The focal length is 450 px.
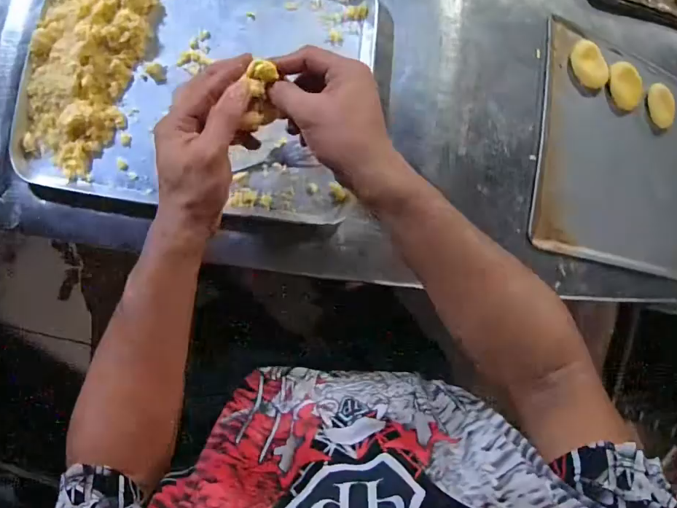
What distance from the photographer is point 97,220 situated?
0.444 meters

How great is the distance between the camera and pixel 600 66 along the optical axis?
52.3cm

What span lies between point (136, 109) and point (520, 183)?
476 mm

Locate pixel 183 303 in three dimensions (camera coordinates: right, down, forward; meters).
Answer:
(-0.125, 0.042, 0.348)

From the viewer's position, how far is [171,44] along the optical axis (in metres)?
0.449

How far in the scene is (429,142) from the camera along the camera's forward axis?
1.671 feet

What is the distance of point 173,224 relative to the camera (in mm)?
330

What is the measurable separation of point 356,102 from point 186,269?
18.9 centimetres

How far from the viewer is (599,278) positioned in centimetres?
55.8

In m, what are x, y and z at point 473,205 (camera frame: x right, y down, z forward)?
(0.163, -0.056, 0.522)

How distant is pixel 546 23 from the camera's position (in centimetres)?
53.1

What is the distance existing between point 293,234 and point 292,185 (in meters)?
0.054

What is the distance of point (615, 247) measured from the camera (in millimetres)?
552

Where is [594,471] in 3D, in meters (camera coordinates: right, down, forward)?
(0.171, 0.148, 0.236)

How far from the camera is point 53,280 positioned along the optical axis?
122.3 cm
